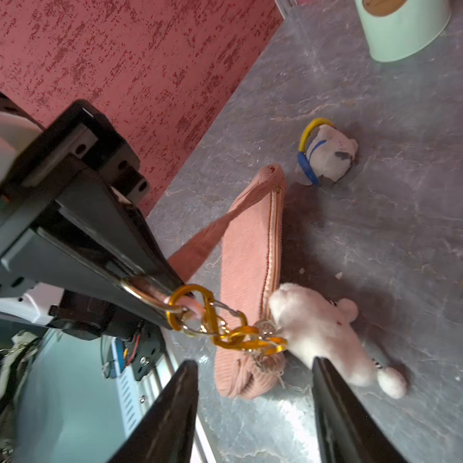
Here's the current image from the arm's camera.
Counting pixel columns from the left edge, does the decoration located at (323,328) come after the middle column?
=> yes
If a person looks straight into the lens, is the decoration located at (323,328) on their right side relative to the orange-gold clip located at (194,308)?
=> no
